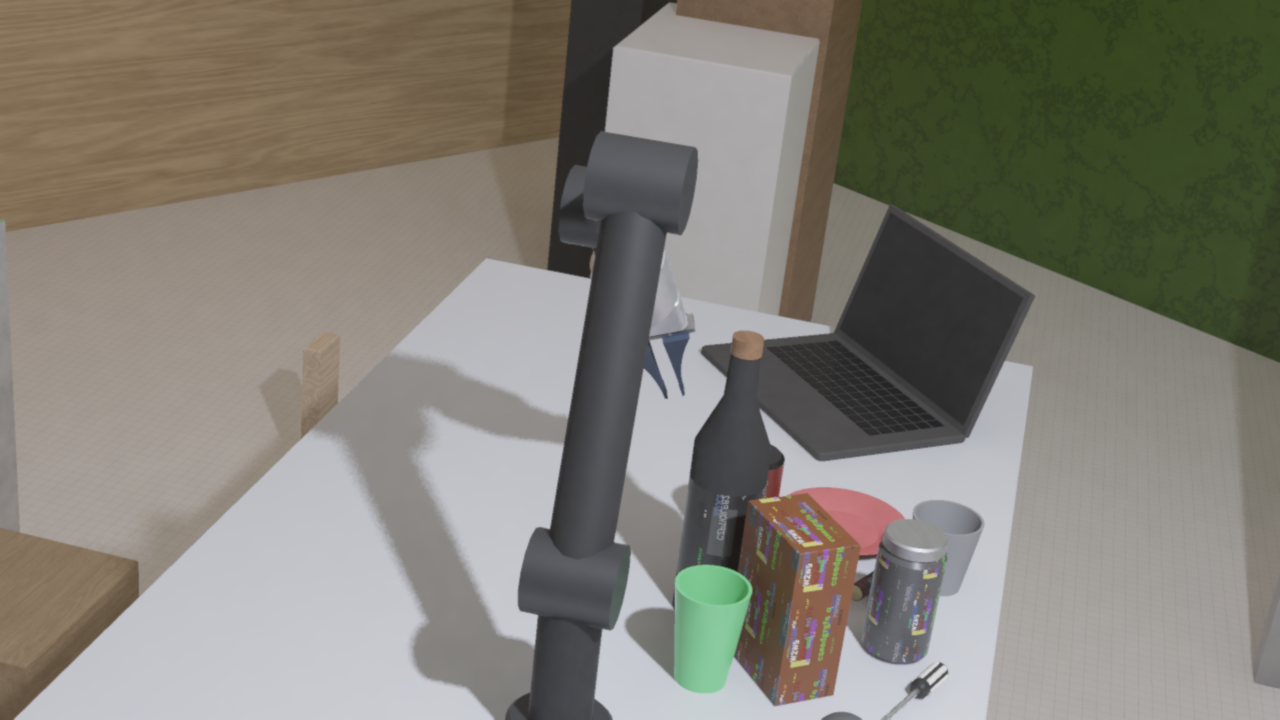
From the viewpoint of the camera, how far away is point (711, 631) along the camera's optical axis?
1585 millimetres

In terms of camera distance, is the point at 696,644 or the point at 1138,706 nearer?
the point at 696,644

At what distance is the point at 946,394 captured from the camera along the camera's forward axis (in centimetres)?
220.2

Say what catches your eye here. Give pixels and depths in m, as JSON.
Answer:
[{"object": "cup", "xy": [707, 625], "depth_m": 1.582}, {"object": "box", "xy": [795, 597], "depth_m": 1.567}]

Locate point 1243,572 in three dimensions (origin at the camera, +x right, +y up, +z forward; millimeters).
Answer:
(1299, -457, 3736)

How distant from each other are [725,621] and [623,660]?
13.0 centimetres

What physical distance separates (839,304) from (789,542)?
11.082ft

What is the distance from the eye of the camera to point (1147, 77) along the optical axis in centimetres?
495.7

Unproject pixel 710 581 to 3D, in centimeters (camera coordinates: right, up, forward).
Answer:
(6.7, -20.9, 163.7)

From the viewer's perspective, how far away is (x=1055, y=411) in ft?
14.411

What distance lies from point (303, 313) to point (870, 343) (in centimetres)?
241.3

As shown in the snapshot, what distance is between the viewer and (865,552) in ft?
6.117

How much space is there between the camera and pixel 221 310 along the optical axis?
4415mm

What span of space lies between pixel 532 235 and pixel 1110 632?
7.509ft

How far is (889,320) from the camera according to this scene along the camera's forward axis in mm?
2322

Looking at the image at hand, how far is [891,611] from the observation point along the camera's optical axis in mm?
1675

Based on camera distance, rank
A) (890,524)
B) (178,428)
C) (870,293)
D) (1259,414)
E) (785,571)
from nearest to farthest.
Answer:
1. (785,571)
2. (890,524)
3. (870,293)
4. (178,428)
5. (1259,414)

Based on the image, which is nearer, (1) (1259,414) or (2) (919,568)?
(2) (919,568)
